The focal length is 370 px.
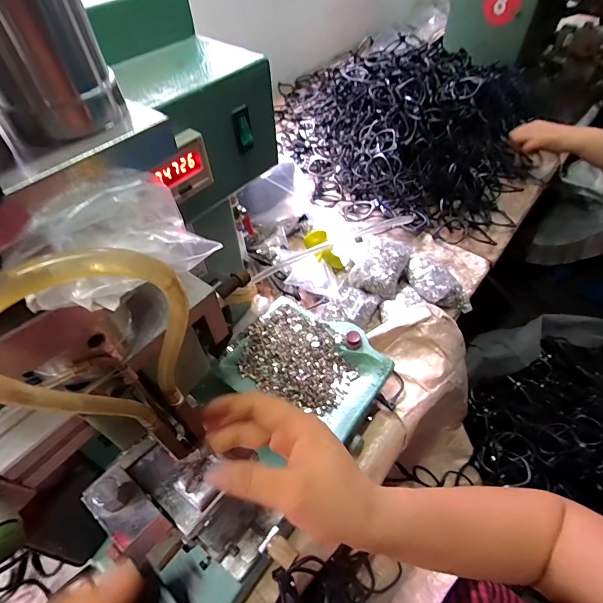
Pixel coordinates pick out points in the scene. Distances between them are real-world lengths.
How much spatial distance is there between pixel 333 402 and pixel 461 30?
115.1cm

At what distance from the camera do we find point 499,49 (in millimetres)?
1030

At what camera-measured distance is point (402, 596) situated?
0.434 meters

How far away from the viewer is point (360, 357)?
478 millimetres

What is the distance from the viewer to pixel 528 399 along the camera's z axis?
0.756 m

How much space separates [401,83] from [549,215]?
2.056ft

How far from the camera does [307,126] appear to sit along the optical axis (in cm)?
98.0

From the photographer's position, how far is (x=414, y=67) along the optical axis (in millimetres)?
760

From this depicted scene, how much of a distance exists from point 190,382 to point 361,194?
2.123 feet

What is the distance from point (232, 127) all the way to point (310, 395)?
0.306 meters

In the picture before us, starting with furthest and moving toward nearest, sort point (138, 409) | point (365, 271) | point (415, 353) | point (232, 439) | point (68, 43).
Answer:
point (365, 271), point (415, 353), point (232, 439), point (138, 409), point (68, 43)

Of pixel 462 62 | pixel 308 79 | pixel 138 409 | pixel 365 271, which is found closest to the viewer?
pixel 138 409

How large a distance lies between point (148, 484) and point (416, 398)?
34.6 cm

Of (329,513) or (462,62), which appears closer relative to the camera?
(329,513)

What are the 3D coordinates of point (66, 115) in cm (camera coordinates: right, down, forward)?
(-8.0, -6.3, 13.0)

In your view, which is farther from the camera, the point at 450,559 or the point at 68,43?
the point at 450,559

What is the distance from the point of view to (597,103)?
3.524 feet

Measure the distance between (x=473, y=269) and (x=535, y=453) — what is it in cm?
32.9

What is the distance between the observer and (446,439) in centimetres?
66.7

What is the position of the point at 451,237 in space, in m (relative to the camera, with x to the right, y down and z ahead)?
(0.292, -0.125, 0.719)

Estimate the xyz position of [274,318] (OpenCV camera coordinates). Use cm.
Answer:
(-3.7, 2.4, 51.7)

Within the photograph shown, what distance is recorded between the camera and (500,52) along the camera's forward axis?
1.028 m
